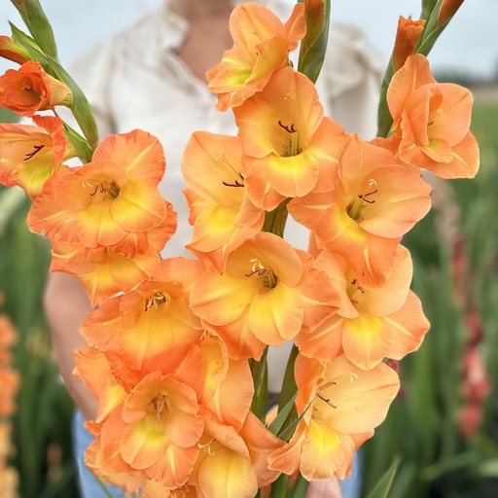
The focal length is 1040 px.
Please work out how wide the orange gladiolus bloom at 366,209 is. 8.8 centimeters.
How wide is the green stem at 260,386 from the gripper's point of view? 1.1 centimeters.
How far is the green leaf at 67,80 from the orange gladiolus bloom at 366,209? 25.9 centimeters.
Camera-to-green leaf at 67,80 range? 83.2 centimeters.
